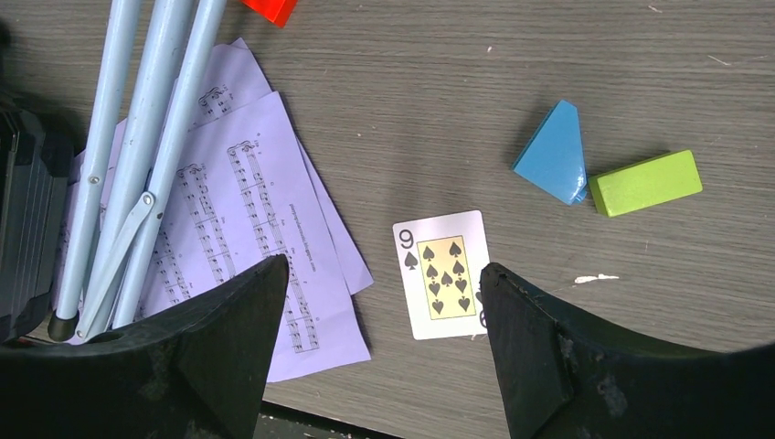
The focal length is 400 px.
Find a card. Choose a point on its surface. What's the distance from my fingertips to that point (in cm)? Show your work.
Where the fingertips would meet: pixel (381, 265), depth ≈ 14.9 cm
Card: pixel (440, 241), depth ≈ 27.9 cm
Ahead = object depth - fingertip depth = 27.9 - 14.9 = 13.0 cm
Right of the fingertips ≈ 3.8 cm
Down from the fingertips ≈ -0.2 cm
Total distance = √(ahead² + right² + down²) = √(13.0² + 3.8² + (-0.2)²) = 13.5 cm
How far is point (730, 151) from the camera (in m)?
0.233
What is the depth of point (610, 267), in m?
0.256
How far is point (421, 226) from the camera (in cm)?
28.1
